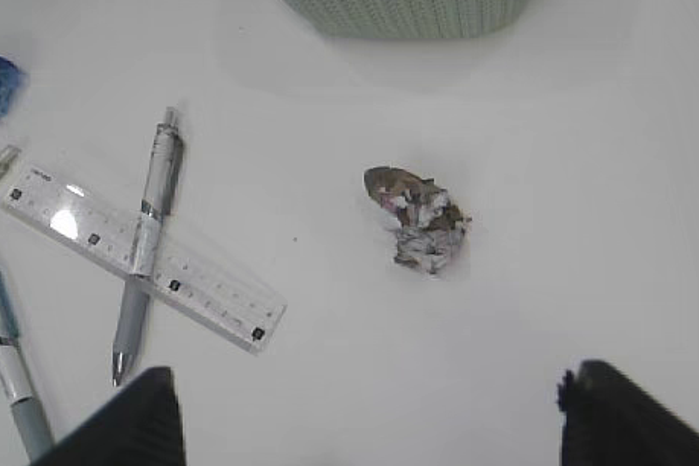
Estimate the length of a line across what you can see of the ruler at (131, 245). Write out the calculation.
Physical size ≈ 16.0 cm
Edges: (18, 181), (274, 327)
Apparent size = √((274 - 18)² + (327 - 181)²) = 295 px
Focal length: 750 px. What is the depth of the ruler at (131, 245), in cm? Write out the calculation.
Depth = focal length · physical size / apparent size = 750 · 16.0 / 295 = 40.7 cm
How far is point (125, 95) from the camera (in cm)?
42.7
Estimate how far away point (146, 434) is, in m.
0.099
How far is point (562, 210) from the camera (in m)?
0.359
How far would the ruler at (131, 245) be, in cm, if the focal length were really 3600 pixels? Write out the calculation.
Depth = focal length · physical size / apparent size = 3600 · 16.0 / 295 = 195.3 cm
